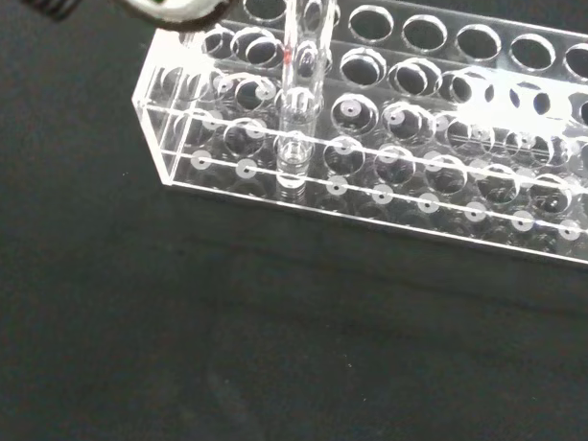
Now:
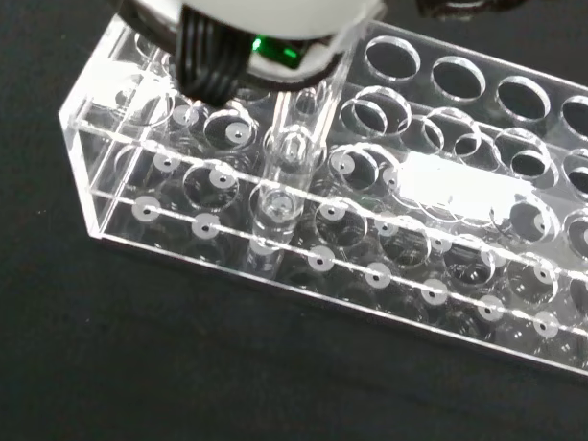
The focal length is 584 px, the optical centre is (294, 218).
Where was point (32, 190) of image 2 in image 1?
[117, 155]
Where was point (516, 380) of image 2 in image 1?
[499, 263]
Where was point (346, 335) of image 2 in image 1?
[361, 241]
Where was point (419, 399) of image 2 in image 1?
[420, 283]
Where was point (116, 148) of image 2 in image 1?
[173, 118]
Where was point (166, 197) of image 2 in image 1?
[214, 149]
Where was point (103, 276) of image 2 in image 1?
[176, 213]
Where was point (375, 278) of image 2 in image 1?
[382, 196]
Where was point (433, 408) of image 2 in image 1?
[431, 289]
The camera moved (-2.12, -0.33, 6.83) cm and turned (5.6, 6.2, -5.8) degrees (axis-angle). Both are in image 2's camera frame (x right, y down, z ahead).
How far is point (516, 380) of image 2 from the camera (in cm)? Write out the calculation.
In image 1: (499, 263)
Lens distortion: small
Without the rotation = (499, 263) rotated by (-5.6, -6.2, 5.8) degrees = (424, 336)
Shift in x = 424 - 516 = -92 px
Pixels from centre = 424 - 294 = 130 px
Depth = (focal length × move right - pixels from centre × move ahead) / shift = (584 × (-2.12) - 130 × 6.83) / (-92) = (-1238.08 - 887.9) / (-92) = -2125.98 / (-92) = 23.1 cm
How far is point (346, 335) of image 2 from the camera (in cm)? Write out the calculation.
In image 1: (361, 241)
Lens distortion: small
Without the rotation = (361, 241) rotated by (-5.6, -6.2, 5.8) degrees = (292, 302)
Shift in x = 292 - 346 = -54 px
Pixels from centre = 292 - 294 = -2 px
Depth = (focal length × move right - pixels from centre × move ahead) / shift = (584 × (-2.12) - (-2) × 6.83) / (-54) = (-1238.08 - (-13.66)) / (-54) = -1224.42 / (-54) = 22.7 cm
